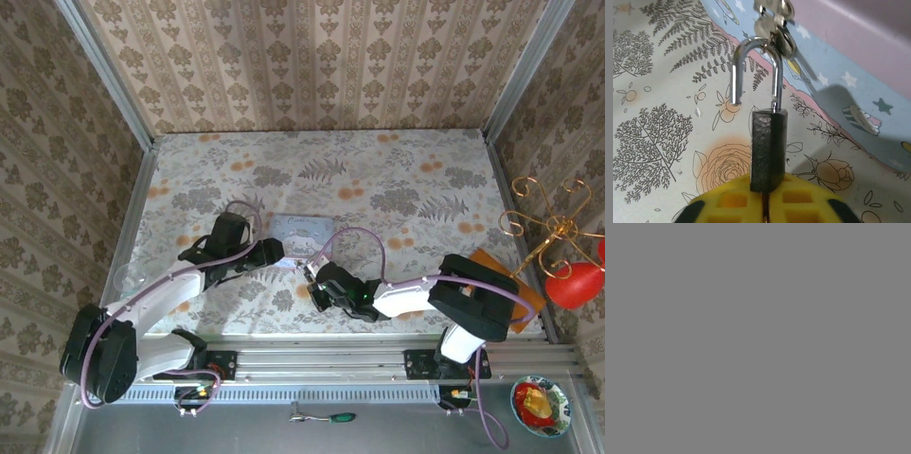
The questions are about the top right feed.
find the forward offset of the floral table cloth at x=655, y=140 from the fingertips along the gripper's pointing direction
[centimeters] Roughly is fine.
3cm.
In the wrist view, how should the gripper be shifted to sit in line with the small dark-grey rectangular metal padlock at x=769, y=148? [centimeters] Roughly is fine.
Right 0cm, up 3cm.
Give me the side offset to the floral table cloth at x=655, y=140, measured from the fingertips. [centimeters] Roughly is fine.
Left 7cm.
